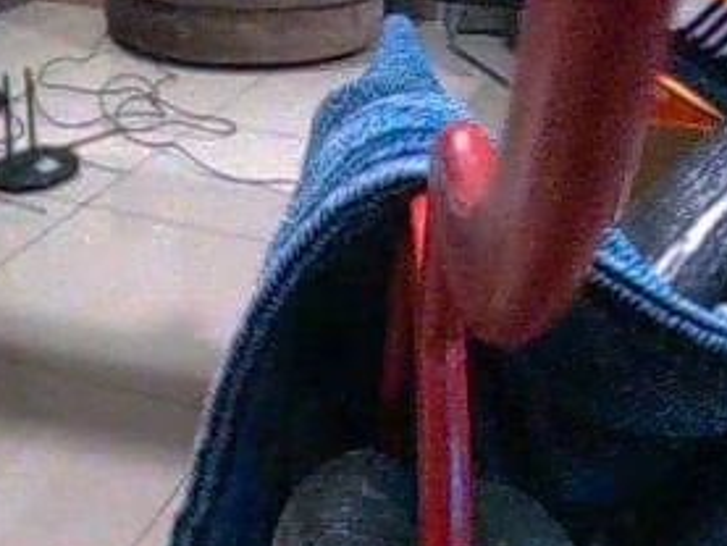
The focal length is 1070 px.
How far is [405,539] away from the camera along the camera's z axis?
7.4 centimetres

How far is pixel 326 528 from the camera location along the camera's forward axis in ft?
0.24

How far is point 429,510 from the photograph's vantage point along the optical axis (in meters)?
0.07

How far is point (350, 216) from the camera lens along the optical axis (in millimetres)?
102

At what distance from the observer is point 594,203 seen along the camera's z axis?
2.42 inches
